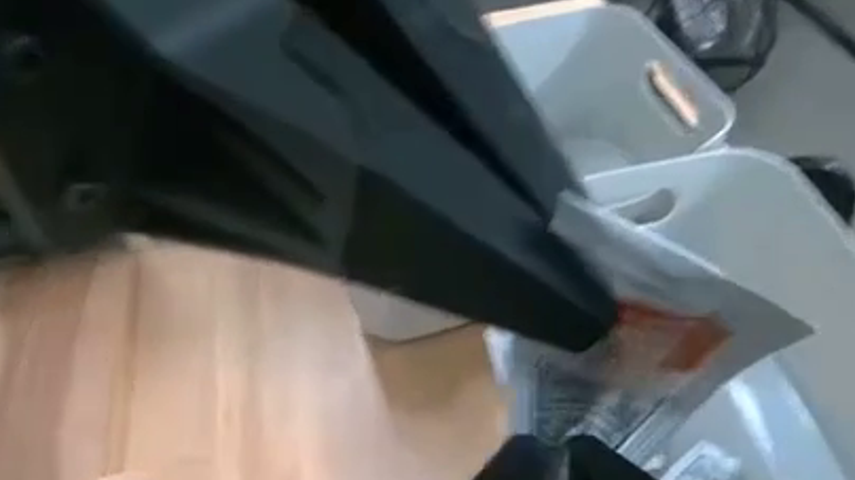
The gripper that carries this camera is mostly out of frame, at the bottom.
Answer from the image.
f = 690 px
- lateral move to align with the flat crinkled sachet located at (663, 343): 1.3 cm to the right.
- the flat crinkled sachet located at (663, 343) z distance from camera: 9.7 cm.
- the flat crinkled sachet located at (663, 343) vert. offset from the tool axis, wrist cam: 2.2 cm up.
